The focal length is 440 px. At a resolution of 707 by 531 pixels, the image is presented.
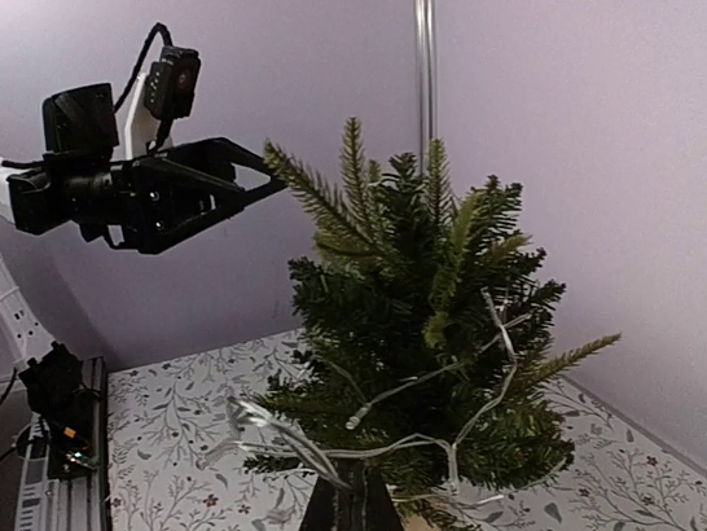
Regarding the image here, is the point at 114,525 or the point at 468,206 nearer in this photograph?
the point at 468,206

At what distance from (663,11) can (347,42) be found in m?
0.56

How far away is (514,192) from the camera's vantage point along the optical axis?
0.990 feet

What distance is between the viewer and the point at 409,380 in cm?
26.1

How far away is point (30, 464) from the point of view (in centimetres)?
48.6

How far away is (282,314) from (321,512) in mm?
857

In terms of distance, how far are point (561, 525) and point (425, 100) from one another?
801 mm

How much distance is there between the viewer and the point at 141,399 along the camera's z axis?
25.67 inches

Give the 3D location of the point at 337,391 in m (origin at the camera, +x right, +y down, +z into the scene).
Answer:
(-0.010, 0.080, 0.272)

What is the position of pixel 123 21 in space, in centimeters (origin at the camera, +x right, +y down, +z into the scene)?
(-38.2, -40.5, 58.8)

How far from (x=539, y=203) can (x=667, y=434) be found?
43.0 centimetres

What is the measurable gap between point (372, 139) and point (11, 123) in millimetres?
687

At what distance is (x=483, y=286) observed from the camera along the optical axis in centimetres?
25.9

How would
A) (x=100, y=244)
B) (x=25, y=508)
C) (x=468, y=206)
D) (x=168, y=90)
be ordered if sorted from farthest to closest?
(x=100, y=244), (x=25, y=508), (x=168, y=90), (x=468, y=206)

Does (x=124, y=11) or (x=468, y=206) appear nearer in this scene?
(x=468, y=206)

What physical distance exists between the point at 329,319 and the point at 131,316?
62.8cm

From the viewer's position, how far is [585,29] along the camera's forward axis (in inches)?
20.28

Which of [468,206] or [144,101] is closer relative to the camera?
[468,206]

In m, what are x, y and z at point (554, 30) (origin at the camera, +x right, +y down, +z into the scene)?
(0.311, -0.359, 0.565)

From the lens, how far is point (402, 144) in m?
0.90

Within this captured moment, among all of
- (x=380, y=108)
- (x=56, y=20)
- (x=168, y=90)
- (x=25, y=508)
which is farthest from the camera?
(x=380, y=108)

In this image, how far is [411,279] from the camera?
0.28 m

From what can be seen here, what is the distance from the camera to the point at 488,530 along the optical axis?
42.8 cm
